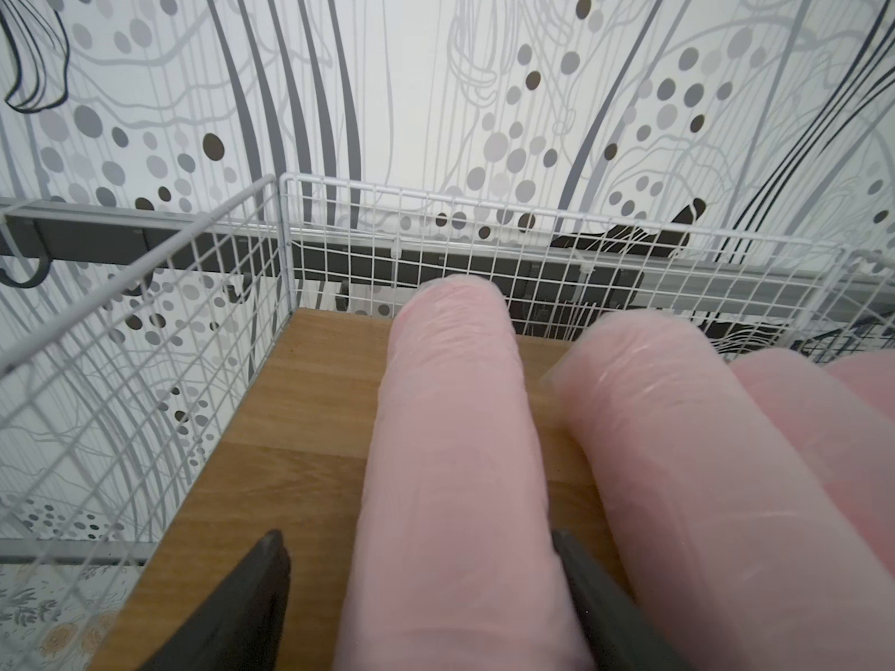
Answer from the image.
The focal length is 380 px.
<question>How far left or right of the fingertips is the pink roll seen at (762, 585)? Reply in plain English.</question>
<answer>7.0 cm right.</answer>
